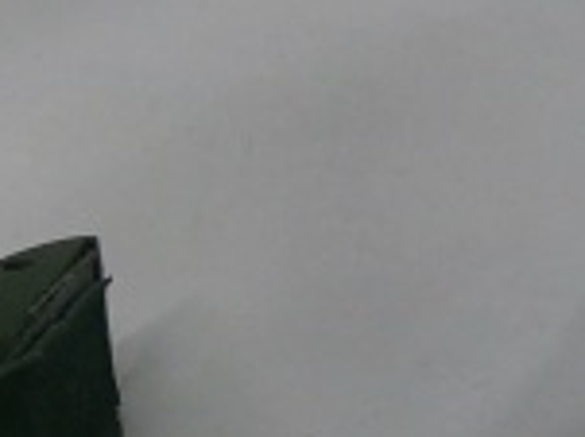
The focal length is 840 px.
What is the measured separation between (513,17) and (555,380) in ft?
0.204

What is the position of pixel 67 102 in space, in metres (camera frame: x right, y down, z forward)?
(-0.033, -0.017, 0.132)

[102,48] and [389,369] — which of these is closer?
[389,369]

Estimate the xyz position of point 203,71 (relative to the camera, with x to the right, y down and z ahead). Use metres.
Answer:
(-0.013, -0.022, 0.134)

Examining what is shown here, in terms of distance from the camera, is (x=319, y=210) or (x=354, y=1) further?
(x=354, y=1)

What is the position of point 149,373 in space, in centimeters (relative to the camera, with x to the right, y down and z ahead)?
(-1.8, 2.0, 10.8)

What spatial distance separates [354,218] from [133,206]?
0.031 meters

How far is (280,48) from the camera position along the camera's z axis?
0.135 meters

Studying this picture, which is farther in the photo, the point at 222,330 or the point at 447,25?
the point at 447,25

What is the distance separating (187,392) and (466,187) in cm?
4.8

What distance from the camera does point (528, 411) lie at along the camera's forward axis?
0.333 ft

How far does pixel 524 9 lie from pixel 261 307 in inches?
2.61

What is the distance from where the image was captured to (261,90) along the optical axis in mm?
131

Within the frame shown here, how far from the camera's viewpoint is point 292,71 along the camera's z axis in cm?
13.3

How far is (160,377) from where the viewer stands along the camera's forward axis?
10.8cm

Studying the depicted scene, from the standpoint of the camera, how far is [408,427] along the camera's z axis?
0.334 ft

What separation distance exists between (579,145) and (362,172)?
0.106 feet

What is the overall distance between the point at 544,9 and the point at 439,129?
0.030 metres

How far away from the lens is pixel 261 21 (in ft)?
0.455

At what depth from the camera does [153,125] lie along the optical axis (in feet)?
0.424

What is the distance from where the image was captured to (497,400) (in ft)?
0.337
